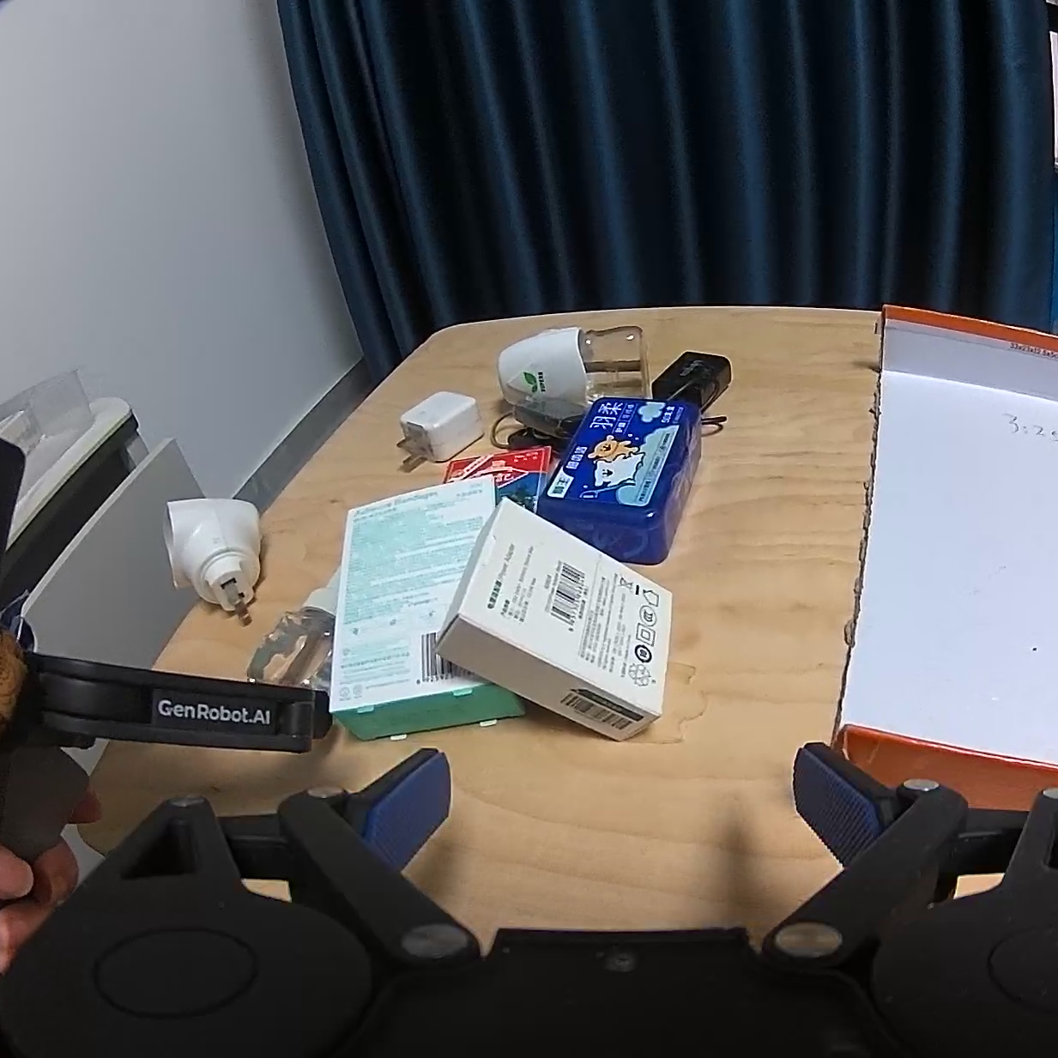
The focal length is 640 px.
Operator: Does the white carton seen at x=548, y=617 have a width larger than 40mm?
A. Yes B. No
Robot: A.
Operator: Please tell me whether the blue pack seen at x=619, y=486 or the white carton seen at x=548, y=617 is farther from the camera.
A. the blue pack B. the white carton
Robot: A.
